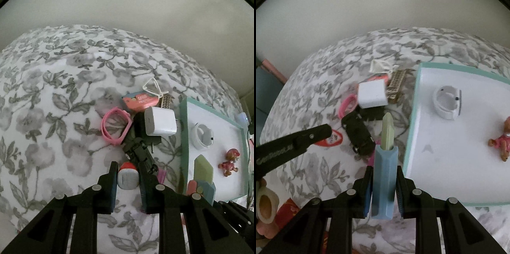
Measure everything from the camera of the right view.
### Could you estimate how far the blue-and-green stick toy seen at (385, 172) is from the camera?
9.5 cm.

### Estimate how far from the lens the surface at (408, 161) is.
15.9 cm.

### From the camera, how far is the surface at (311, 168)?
22.0 cm.

